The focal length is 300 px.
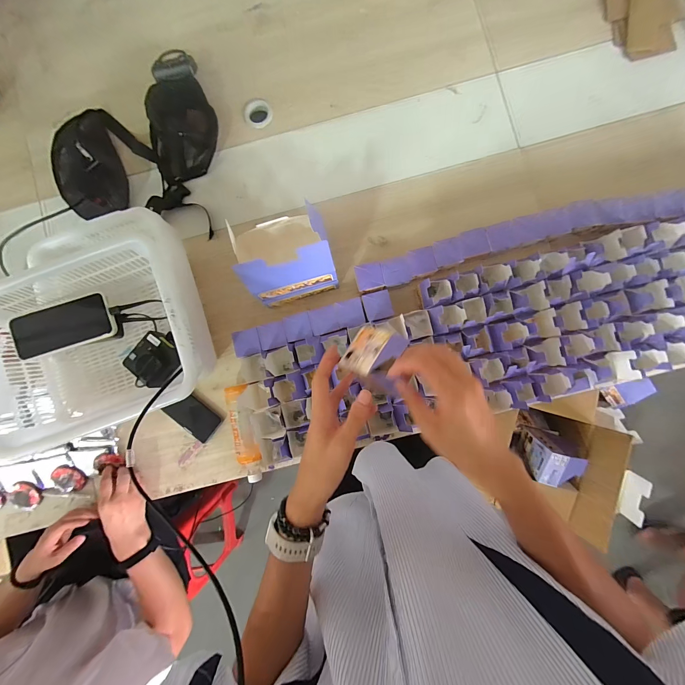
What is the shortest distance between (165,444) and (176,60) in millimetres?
945

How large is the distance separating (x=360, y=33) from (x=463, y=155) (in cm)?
42.4

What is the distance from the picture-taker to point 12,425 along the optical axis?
1.635 feet

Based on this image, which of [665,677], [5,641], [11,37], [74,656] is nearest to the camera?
[665,677]

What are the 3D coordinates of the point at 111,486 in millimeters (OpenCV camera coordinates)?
(-499, 311, 655)

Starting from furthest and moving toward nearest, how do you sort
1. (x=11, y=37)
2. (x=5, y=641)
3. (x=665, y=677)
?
(x=11, y=37), (x=5, y=641), (x=665, y=677)

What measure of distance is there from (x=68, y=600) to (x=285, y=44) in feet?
4.987

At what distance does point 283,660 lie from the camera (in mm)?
302

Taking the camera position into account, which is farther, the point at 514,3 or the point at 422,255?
the point at 514,3

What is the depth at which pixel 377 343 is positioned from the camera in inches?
14.21

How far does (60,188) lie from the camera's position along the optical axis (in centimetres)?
76.7

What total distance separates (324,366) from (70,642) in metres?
0.856

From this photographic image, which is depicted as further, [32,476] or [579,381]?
[32,476]

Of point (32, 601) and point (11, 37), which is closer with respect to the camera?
point (32, 601)

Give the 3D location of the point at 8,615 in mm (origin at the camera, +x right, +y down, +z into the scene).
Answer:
(-787, 643, 715)

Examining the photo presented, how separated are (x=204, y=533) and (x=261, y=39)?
199.4 centimetres

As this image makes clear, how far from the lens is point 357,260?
75.4cm

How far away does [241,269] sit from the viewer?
552 mm

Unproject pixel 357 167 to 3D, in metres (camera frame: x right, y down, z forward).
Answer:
(0.038, -0.449, 0.778)

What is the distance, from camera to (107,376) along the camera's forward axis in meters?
0.564

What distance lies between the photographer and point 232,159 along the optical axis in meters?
0.771

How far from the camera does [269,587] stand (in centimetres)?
30.2

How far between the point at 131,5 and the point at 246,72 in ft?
1.239
